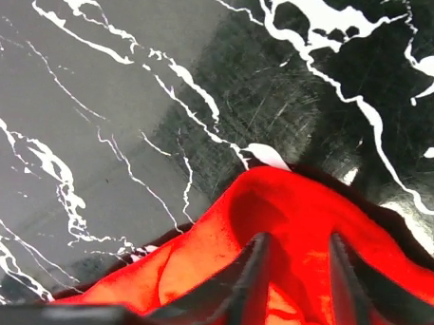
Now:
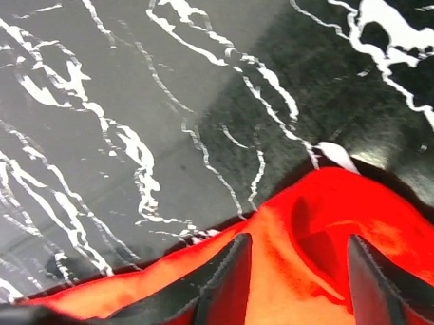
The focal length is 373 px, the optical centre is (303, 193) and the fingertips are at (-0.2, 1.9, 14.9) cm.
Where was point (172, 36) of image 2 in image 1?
[67, 33]
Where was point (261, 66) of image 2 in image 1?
[172, 63]
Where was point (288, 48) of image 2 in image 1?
[198, 40]
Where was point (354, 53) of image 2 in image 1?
[271, 41]
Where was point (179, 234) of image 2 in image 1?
[117, 252]
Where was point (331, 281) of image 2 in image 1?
[283, 293]
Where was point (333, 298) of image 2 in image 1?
[286, 312]
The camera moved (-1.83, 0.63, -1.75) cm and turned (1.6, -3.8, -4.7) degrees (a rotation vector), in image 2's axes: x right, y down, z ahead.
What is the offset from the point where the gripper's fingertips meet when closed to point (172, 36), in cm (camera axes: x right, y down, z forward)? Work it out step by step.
In image 1: (67, 33)
Lens distortion: small
Corrected for the turn = (67, 33) rotated by (-1.6, 3.8, 4.7) degrees = (115, 34)
Disparity in x = 115 - 172 = -57 px
Pixels from centre = 115 - 303 = -188 px
Depth = (focal length * move right - pixels from centre * move ahead) / disparity = (373 * (-1.83) - (-188) * (-1.75)) / (-57) = (-682.59 - 329) / (-57) = -1011.59 / (-57) = 17.7 cm
Right of the camera = (x - centre x) * depth / focal length = (172 - 303) * 17.7 / 373 = -6.2 cm
Down from the camera = (y - centre y) * depth / focal length = (36 - 193) * 17.7 / 373 = -7.5 cm
Offset = (right, down, depth) - fingertips = (-6.2, -7.5, 17.7) - (-0.2, 1.9, 14.9) = (-6.0, -9.4, 2.8) cm
Would the fingertips close on that exact spot? no
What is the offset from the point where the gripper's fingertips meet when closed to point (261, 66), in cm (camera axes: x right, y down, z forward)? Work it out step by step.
In image 1: (172, 63)
Lens distortion: small
Corrected for the turn = (172, 63) rotated by (-1.6, 3.8, 4.7) degrees = (211, 68)
Disparity in x = 211 - 261 = -50 px
Pixels from centre = 211 - 303 = -92 px
Depth = (focal length * move right - pixels from centre * move ahead) / disparity = (373 * (-1.83) - (-92) * (-1.75)) / (-50) = (-682.59 - 161) / (-50) = -843.59 / (-50) = 16.9 cm
Right of the camera = (x - centre x) * depth / focal length = (261 - 303) * 16.9 / 373 = -1.9 cm
Down from the camera = (y - centre y) * depth / focal length = (66 - 193) * 16.9 / 373 = -5.8 cm
Offset = (right, down, depth) - fingertips = (-1.9, -5.8, 16.9) - (-0.2, 1.9, 14.9) = (-1.7, -7.7, 2.0) cm
Would the fingertips close on that exact spot? no
